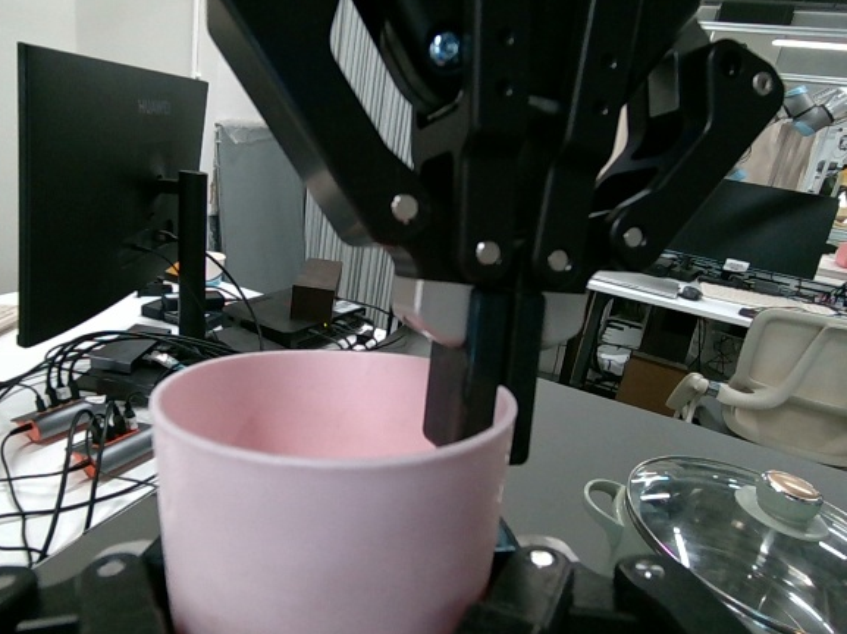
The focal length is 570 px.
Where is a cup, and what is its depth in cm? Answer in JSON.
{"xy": [333, 539], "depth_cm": 8.0}
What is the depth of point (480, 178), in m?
0.111
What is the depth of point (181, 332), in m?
0.894
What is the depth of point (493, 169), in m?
0.111
